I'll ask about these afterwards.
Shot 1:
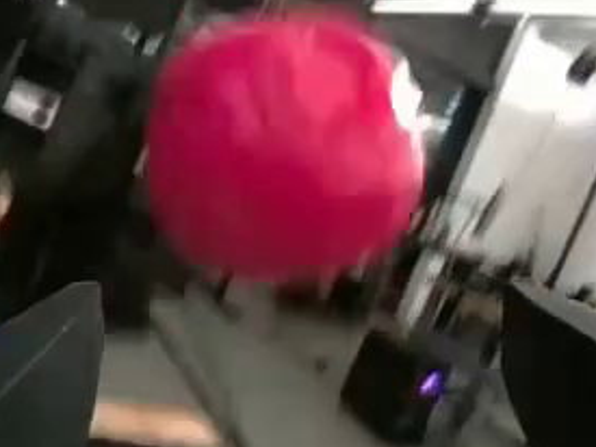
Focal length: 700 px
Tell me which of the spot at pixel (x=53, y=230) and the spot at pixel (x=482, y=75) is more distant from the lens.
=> spot at pixel (x=482, y=75)
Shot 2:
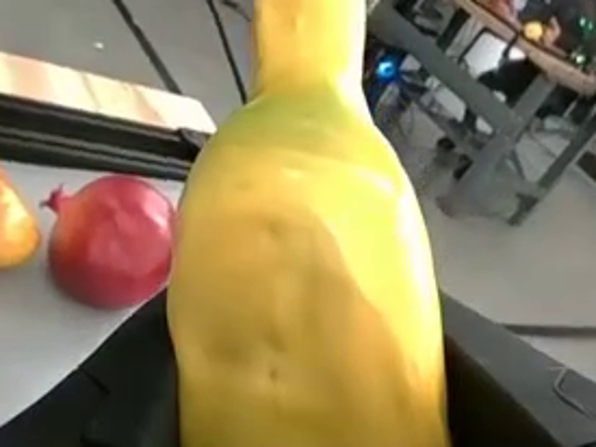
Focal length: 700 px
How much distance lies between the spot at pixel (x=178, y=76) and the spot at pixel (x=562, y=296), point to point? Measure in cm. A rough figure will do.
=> 191
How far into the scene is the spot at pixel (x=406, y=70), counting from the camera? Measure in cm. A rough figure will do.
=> 373
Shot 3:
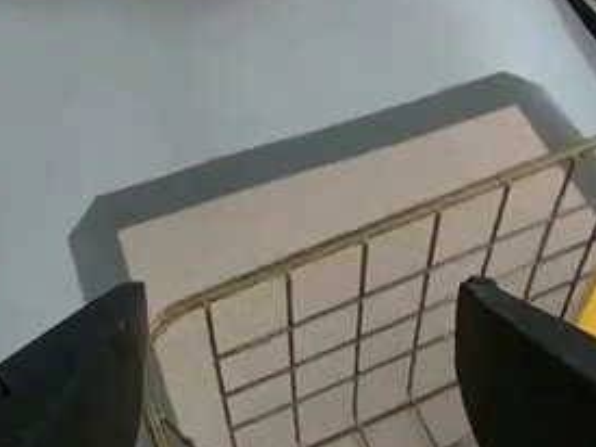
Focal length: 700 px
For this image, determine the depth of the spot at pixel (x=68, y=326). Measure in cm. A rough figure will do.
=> 9
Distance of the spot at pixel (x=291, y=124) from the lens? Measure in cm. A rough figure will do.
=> 41
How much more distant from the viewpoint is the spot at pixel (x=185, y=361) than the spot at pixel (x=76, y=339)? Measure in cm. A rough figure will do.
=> 25
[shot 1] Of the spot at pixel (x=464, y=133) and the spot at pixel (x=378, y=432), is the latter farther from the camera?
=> Nope.
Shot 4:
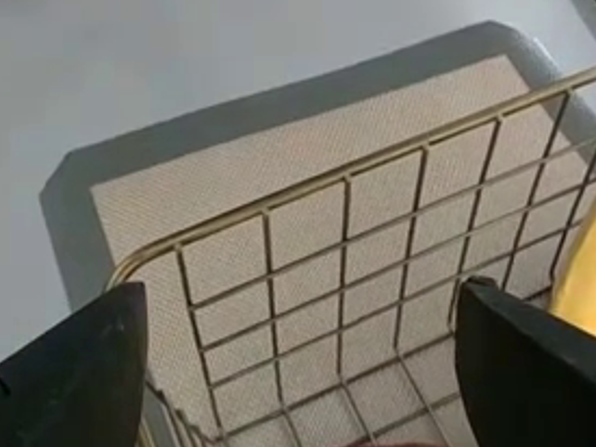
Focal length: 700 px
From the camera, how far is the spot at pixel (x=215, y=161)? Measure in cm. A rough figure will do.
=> 36
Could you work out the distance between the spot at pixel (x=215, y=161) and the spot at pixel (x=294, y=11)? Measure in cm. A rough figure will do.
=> 11
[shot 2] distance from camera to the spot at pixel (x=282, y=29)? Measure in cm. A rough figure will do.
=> 10
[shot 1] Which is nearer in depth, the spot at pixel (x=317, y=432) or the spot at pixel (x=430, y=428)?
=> spot at pixel (x=317, y=432)
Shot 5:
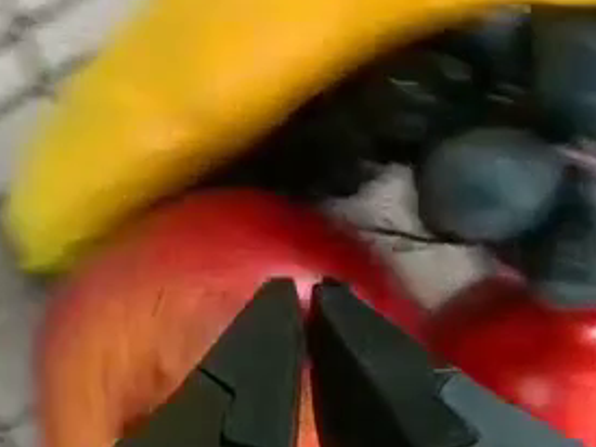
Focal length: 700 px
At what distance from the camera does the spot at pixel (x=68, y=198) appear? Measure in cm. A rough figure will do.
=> 13
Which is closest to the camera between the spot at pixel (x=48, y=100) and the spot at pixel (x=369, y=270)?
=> spot at pixel (x=369, y=270)
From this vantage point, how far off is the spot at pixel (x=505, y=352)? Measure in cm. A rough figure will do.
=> 14
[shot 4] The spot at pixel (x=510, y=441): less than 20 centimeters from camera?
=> Yep.
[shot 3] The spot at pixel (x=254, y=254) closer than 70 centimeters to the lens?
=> Yep.
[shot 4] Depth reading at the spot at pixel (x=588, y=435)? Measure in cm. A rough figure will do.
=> 7
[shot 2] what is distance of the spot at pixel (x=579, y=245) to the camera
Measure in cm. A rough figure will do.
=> 381
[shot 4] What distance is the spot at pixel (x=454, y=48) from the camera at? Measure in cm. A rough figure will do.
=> 41
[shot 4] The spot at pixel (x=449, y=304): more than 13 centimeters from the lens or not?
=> Yep.
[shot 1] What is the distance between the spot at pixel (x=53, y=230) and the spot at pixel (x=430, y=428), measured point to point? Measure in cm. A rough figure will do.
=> 371
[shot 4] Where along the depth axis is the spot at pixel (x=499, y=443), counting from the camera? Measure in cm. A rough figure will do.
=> 9
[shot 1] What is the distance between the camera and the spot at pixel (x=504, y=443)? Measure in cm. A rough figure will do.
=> 374
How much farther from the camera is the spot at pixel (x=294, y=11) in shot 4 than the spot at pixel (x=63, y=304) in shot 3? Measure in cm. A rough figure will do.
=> 7
